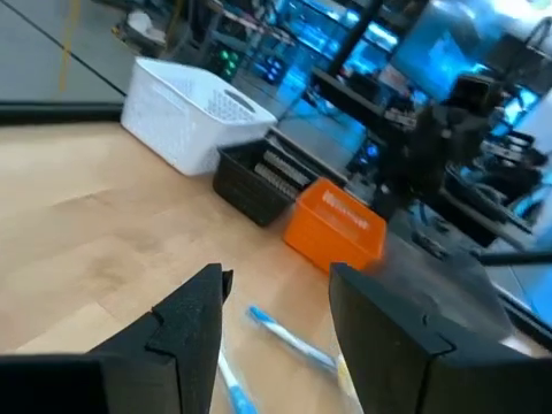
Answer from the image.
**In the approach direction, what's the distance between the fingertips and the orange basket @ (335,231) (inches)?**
11.1 in

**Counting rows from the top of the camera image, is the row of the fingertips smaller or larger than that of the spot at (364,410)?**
smaller

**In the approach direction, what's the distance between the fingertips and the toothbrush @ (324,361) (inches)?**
5.9 in

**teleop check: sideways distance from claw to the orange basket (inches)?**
3.7 in to the right

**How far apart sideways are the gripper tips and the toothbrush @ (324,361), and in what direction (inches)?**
2.3 in to the right

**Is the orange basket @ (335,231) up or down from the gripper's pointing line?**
down

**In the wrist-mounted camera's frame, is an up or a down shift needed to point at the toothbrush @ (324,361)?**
down

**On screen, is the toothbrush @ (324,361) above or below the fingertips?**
below

